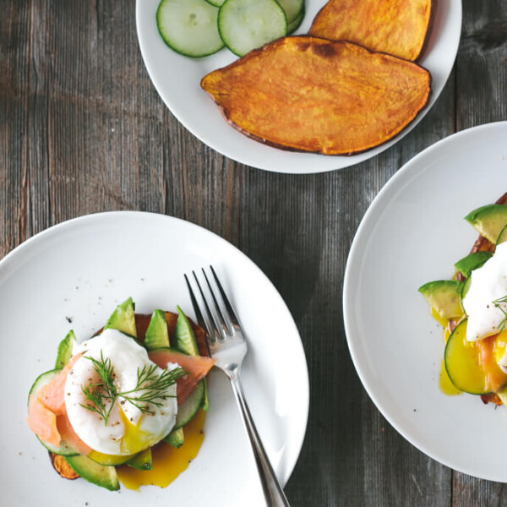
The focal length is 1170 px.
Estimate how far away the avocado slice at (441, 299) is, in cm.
81.7
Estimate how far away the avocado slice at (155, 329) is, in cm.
81.5
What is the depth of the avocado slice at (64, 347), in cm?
82.3
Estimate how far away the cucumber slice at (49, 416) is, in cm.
81.8
